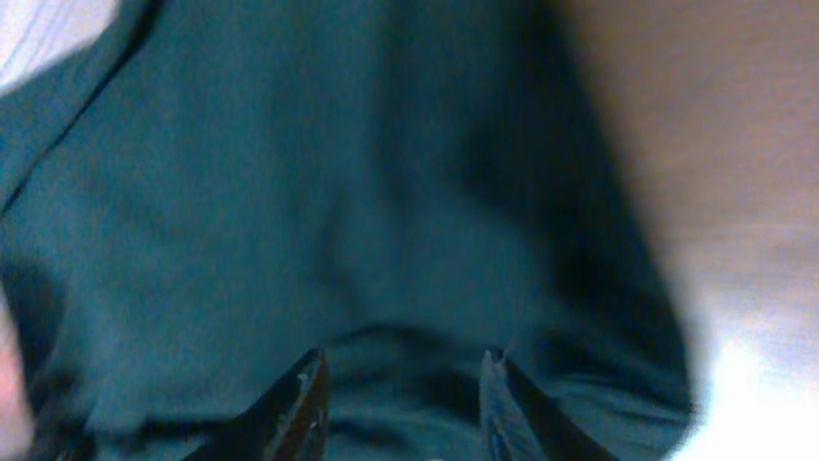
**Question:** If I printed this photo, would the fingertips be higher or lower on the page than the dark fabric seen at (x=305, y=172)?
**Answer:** lower

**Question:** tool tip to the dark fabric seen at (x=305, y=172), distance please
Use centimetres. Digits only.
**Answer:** 12.7

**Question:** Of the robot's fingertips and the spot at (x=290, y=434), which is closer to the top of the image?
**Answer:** the robot's fingertips

